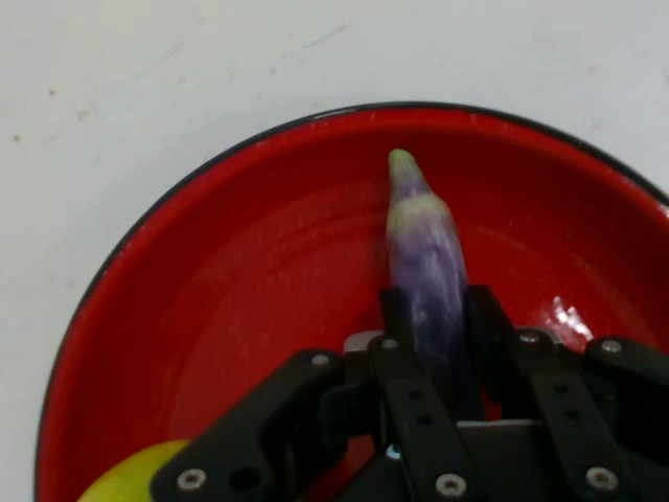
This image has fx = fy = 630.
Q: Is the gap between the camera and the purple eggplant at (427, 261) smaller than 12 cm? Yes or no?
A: no
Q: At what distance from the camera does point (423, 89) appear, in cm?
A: 26.2 cm
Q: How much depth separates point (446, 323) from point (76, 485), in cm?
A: 3.2 cm
